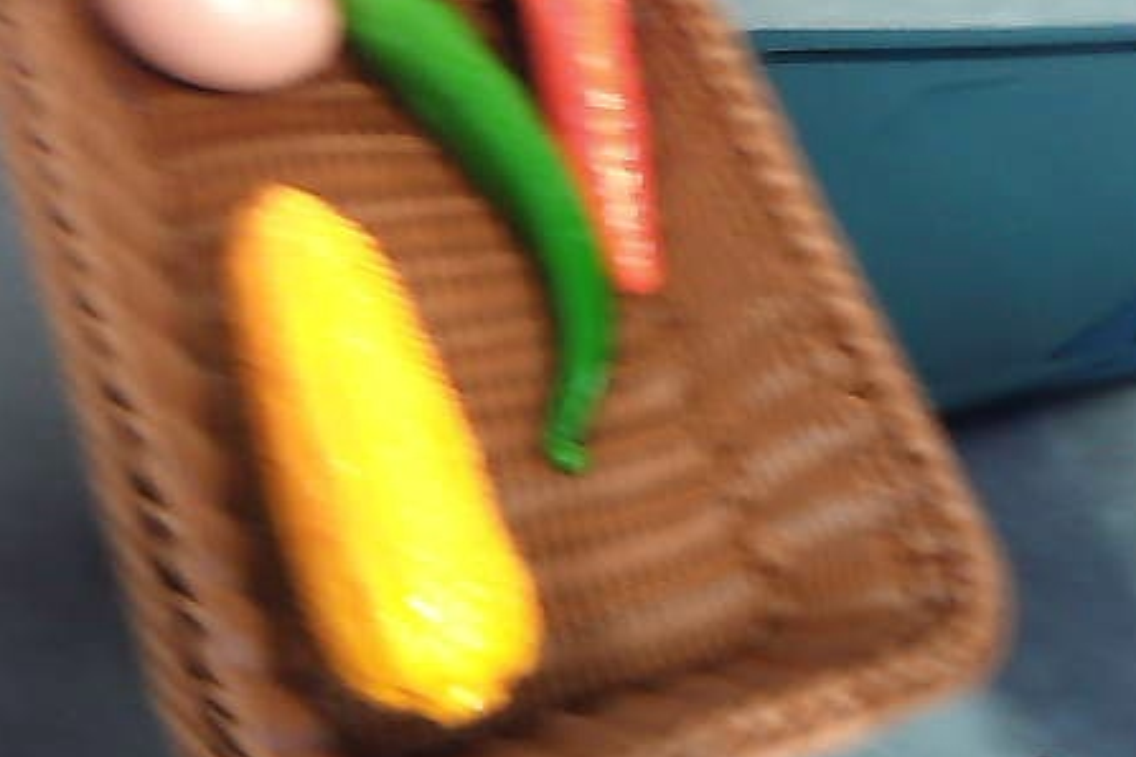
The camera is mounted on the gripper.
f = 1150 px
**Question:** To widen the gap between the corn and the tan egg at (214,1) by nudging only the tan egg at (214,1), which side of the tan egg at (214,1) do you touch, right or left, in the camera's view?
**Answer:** right

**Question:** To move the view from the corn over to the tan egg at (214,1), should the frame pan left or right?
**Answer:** left

